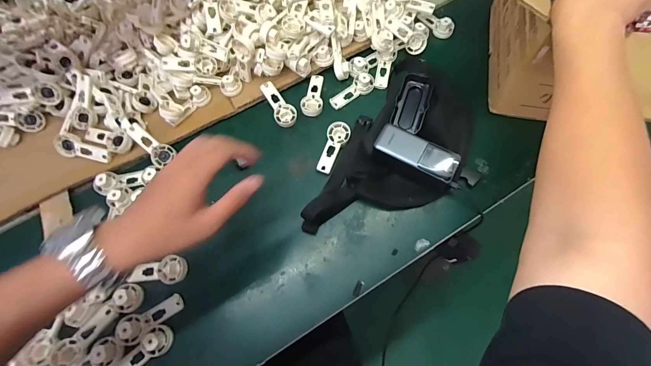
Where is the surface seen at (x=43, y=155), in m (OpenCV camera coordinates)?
(-0.527, -0.051, 0.582)

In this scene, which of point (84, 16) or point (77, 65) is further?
point (84, 16)

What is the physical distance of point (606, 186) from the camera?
248 mm

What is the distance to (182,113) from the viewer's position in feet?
1.856

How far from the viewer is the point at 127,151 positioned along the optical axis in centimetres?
54.2

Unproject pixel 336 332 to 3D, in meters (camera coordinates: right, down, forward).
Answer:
(0.021, 0.282, 0.586)

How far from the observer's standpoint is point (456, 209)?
1.646ft

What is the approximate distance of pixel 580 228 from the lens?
0.251 m

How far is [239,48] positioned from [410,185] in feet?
1.249

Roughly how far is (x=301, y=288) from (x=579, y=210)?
0.356 metres

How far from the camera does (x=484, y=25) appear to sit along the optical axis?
64.6 centimetres

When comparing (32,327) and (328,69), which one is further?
(328,69)

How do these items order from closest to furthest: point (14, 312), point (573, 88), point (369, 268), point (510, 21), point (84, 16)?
point (14, 312), point (573, 88), point (369, 268), point (510, 21), point (84, 16)

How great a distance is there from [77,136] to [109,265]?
390mm

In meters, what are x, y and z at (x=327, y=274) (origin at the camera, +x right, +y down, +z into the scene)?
(0.003, 0.140, 0.479)

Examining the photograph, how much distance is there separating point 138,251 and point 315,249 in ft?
0.877

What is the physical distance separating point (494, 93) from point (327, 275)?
16.86 inches

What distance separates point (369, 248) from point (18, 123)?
2.107 ft

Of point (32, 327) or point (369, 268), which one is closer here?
point (32, 327)

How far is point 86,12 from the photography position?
66.1cm

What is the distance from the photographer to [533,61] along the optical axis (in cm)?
44.3

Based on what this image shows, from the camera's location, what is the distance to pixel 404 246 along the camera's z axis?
489 mm

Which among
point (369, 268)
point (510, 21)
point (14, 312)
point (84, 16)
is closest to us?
point (14, 312)
